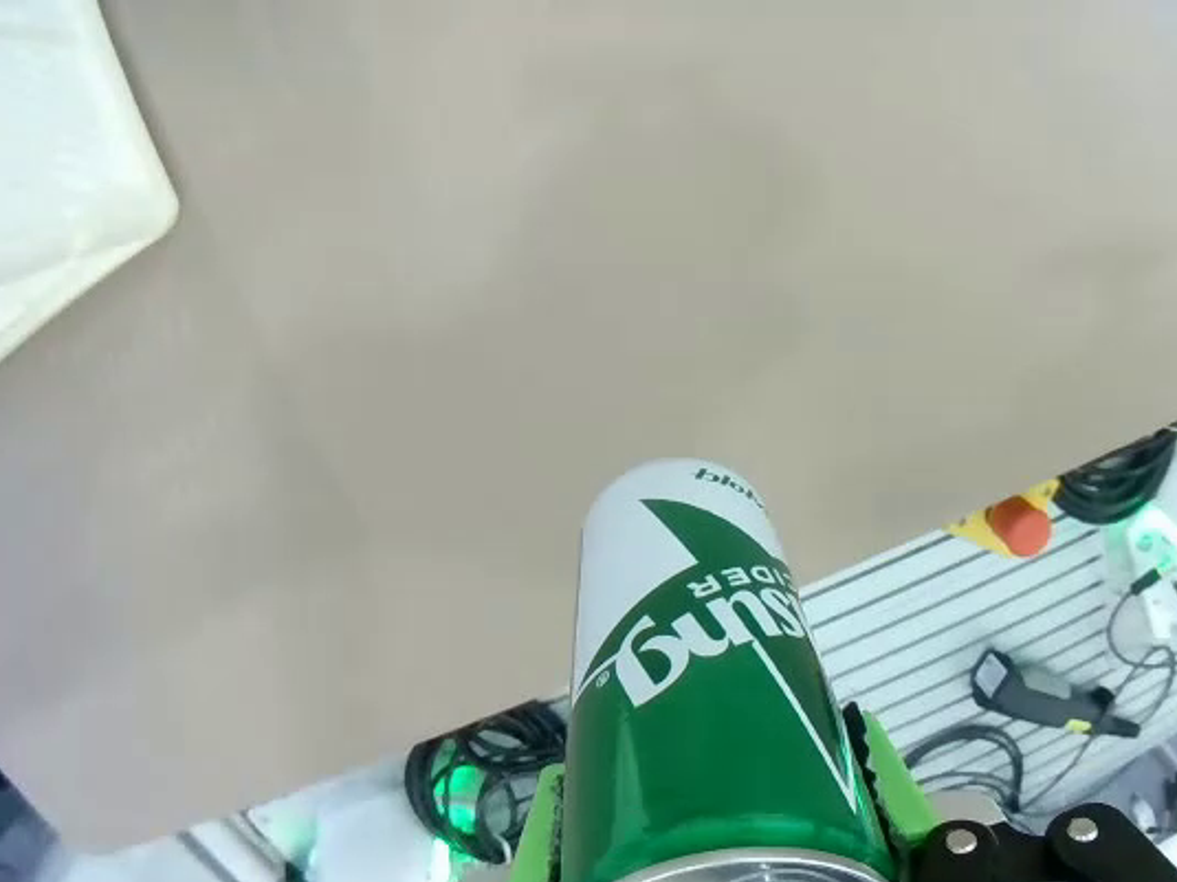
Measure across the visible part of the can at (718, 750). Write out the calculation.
Actual size ~ 4.6 cm
Endpoints: (566, 750), (852, 750)
Size in pixels = 852 - 566 = 286 px
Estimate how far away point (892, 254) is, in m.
0.385
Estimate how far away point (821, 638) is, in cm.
67.0
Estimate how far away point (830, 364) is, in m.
0.409
